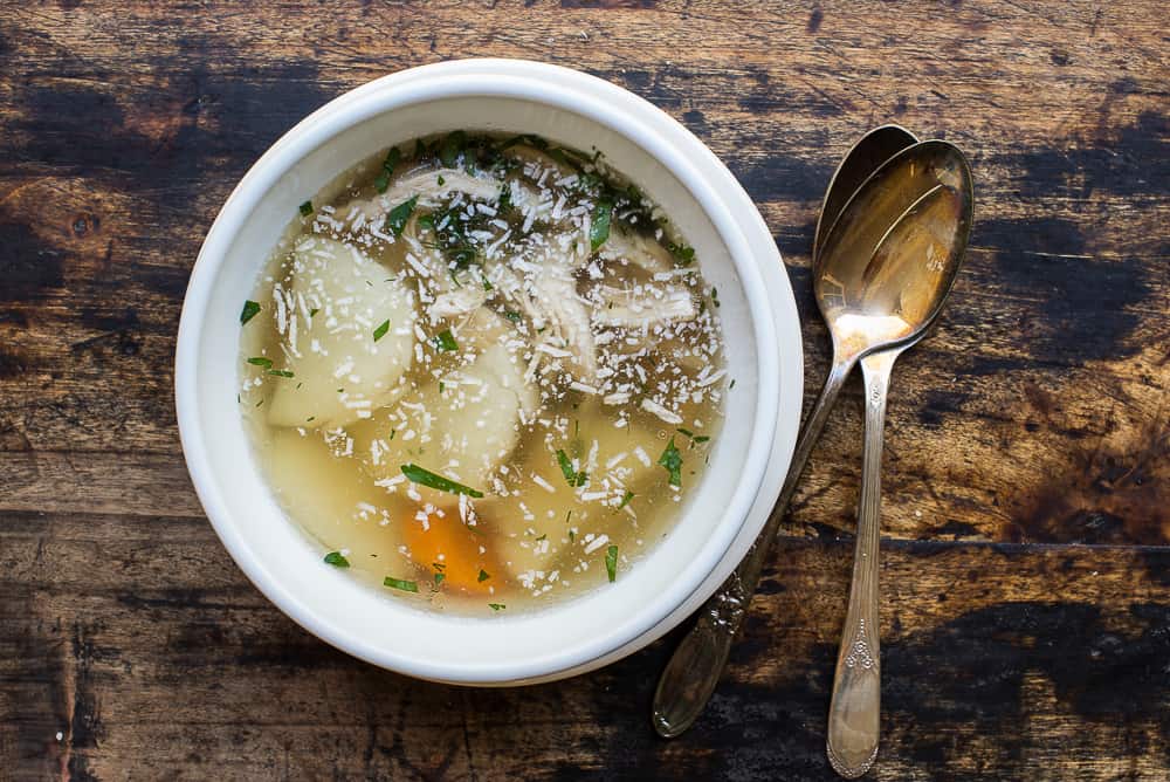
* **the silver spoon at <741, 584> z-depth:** 376 millimetres.
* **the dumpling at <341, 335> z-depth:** 348 millimetres.
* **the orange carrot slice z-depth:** 353 millimetres.
